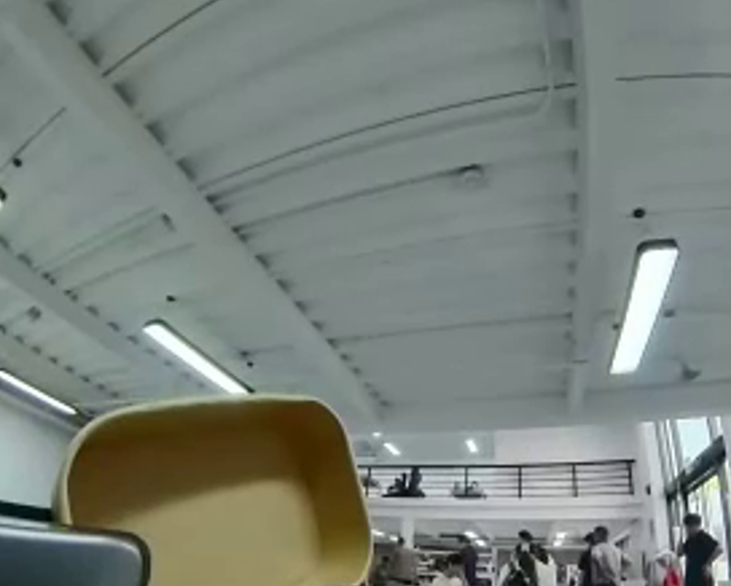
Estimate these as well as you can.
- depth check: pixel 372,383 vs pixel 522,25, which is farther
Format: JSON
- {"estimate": "pixel 372,383"}
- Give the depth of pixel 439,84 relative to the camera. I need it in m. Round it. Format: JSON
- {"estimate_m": 1.8}
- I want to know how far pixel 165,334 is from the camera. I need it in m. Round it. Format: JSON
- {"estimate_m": 3.0}
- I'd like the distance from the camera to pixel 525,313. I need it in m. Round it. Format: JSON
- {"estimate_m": 2.9}
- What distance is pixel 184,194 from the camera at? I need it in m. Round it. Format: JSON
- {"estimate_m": 2.3}
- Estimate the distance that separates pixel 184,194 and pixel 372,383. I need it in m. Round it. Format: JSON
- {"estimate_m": 2.5}
